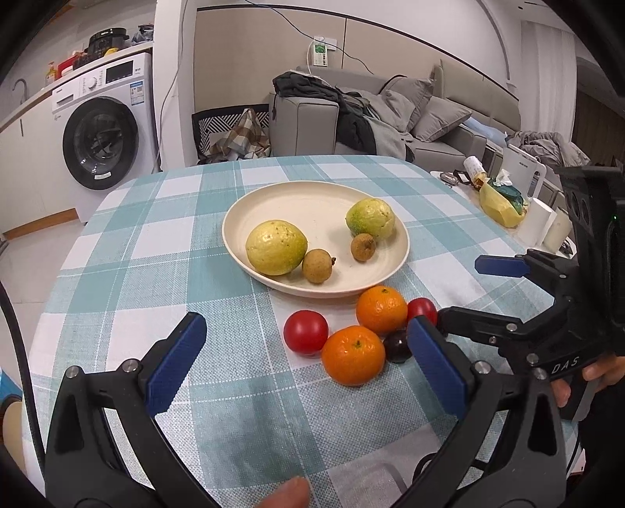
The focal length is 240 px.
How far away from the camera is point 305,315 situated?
150 mm

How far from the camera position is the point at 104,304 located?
0.527 feet

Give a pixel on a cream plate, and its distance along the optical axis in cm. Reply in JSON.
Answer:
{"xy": [313, 203], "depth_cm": 31.9}

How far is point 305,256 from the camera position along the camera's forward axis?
20.4cm

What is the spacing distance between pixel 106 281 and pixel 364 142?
1.315 m

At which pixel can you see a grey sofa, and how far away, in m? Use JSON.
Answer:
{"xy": [360, 81], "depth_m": 1.625}

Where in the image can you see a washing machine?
(104,129)

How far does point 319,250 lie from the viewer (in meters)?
0.204

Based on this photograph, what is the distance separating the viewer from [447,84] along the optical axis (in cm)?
179.1

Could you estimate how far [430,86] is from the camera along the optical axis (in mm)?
1314

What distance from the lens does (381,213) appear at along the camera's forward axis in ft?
0.765

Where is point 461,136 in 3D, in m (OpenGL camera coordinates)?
(1.297, 0.912, -1.548)

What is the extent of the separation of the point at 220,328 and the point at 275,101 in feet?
5.169

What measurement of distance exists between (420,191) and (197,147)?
73.26 inches

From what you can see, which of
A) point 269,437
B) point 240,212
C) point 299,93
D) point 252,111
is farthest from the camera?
point 252,111

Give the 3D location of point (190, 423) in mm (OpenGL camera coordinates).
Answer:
(-73, -111, -107)

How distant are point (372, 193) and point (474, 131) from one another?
197.3 centimetres

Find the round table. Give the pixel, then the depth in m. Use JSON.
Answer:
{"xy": [129, 250], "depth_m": 0.221}

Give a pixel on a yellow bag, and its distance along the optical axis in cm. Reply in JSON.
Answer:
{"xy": [500, 205], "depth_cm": 62.0}

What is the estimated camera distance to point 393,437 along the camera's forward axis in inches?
4.35

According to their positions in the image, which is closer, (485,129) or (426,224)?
(426,224)

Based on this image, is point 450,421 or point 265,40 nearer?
point 450,421
